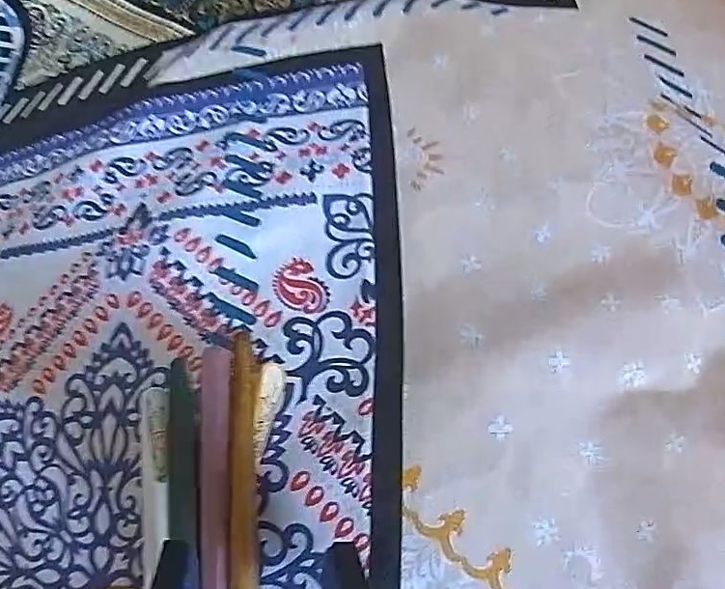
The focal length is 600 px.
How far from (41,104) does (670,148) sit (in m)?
0.238

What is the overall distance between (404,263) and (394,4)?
0.101m

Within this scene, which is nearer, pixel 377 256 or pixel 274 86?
pixel 377 256

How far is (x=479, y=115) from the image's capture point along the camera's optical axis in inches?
7.00

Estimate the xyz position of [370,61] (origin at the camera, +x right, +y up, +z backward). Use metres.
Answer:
(0.005, 0.080, -0.193)

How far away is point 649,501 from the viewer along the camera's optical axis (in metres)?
0.126

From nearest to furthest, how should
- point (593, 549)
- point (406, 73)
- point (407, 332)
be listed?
point (593, 549), point (407, 332), point (406, 73)

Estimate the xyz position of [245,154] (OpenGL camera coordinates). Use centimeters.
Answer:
(-3.6, 4.6, -18.6)

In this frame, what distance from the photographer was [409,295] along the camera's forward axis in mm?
156

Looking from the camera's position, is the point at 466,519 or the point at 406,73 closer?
the point at 466,519

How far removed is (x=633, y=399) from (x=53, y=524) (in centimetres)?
16.2

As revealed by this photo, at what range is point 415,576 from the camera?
125 millimetres

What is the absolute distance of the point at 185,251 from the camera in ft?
0.565

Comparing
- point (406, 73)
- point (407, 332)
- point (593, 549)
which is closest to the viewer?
point (593, 549)

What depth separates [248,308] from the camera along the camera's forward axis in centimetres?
16.4

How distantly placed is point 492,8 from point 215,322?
0.149 m

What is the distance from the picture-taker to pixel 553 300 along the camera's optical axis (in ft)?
0.492

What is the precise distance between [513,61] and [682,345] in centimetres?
10.2

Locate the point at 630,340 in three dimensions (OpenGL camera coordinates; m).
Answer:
(0.069, -0.009, -0.142)

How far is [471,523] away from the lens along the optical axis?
12.8 cm

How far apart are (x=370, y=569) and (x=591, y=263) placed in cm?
9.7

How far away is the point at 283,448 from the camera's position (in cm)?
14.2
